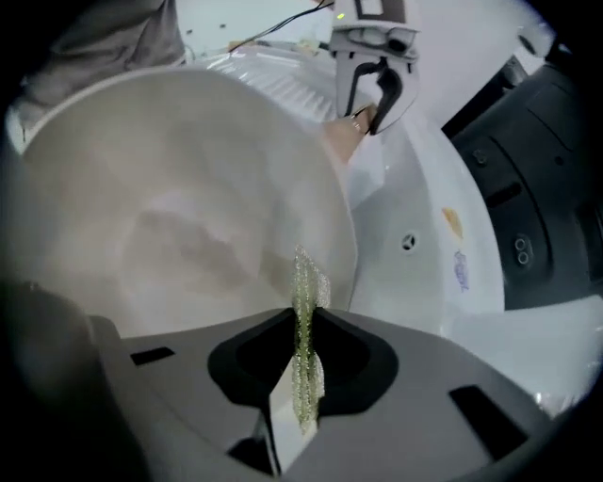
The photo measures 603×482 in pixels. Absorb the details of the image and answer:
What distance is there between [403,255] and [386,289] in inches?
1.49

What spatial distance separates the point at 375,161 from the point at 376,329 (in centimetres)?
22.9

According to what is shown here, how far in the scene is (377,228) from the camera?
0.173 m

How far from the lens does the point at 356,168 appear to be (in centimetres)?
18.5

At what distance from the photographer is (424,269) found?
99 millimetres

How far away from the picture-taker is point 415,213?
0.128 meters

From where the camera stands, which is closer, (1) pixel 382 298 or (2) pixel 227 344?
(2) pixel 227 344

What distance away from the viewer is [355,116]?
144 millimetres

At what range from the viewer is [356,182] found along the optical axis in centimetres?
19.9

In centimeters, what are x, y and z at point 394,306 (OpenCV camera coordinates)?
(8.2, 6.1, 11.1)

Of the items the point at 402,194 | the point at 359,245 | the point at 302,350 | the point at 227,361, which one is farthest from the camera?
the point at 359,245

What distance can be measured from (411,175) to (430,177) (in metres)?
0.024

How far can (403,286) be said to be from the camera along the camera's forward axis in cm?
11.1

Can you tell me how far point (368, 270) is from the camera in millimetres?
159

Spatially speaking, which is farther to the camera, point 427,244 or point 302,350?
point 427,244

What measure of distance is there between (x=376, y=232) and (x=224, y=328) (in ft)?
0.601

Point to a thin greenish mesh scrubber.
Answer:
(304, 324)

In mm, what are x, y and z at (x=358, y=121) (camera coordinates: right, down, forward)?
(69, -151, 146)
